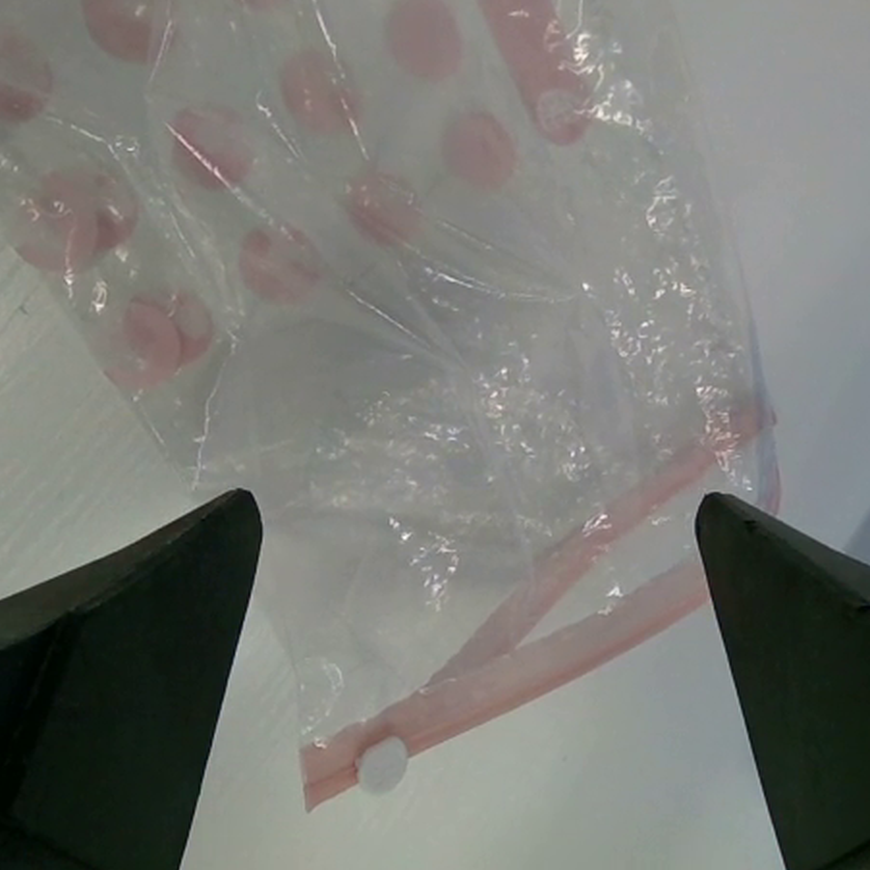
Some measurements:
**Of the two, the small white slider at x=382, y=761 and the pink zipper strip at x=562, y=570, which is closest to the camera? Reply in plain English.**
In the depth comparison of the small white slider at x=382, y=761 and the pink zipper strip at x=562, y=570, the closer one is the small white slider.

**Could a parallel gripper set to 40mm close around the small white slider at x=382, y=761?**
yes

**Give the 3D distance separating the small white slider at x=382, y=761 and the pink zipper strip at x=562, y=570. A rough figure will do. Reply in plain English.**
The small white slider at x=382, y=761 and the pink zipper strip at x=562, y=570 sit about 5in from each other.

